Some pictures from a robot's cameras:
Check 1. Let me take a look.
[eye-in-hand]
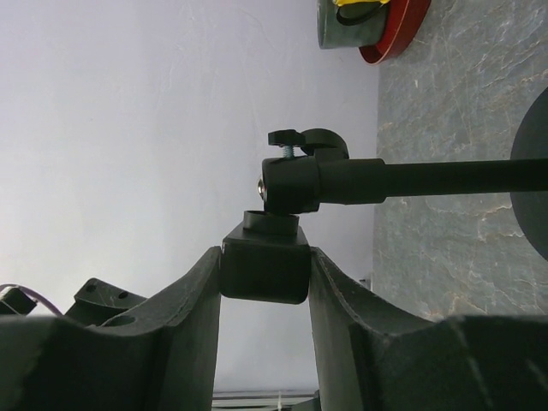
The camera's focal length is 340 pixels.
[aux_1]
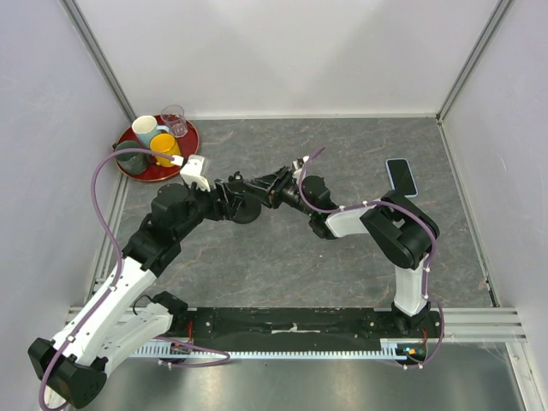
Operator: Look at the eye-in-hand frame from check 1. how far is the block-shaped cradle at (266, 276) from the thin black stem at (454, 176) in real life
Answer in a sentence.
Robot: The thin black stem at (454, 176) and the block-shaped cradle at (266, 276) are 9.2 centimetres apart.
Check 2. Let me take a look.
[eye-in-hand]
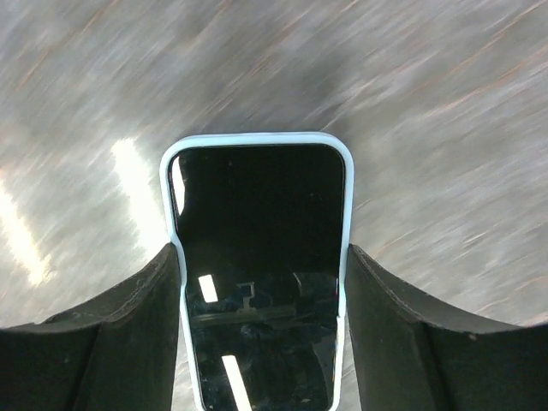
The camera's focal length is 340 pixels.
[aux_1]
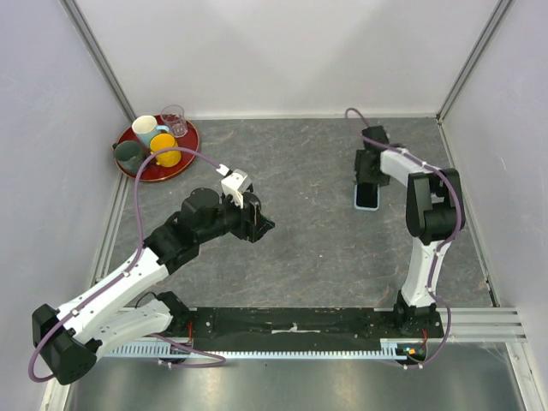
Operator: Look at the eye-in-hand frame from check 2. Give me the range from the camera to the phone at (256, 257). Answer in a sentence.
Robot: The distance from the camera to the phone at (256, 257) is 14.1 centimetres.
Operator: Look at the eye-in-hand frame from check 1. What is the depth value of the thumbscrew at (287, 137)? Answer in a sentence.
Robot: The distance between the lens and the thumbscrew at (287, 137) is 15.9 centimetres.
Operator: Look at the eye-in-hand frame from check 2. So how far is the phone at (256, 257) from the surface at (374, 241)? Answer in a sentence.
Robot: The actual distance between the phone at (256, 257) and the surface at (374, 241) is close to 5.8 centimetres.
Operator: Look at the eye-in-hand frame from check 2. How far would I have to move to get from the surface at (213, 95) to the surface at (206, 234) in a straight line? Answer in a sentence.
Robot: Between the surface at (213, 95) and the surface at (206, 234), the distance is 5.5 centimetres.
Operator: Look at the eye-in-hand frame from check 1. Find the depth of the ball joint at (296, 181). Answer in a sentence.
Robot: The ball joint at (296, 181) has a depth from the camera of 14.4 centimetres.
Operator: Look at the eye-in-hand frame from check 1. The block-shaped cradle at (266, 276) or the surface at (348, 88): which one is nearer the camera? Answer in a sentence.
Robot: Of the block-shaped cradle at (266, 276) and the surface at (348, 88), the shallower in depth is the block-shaped cradle at (266, 276).
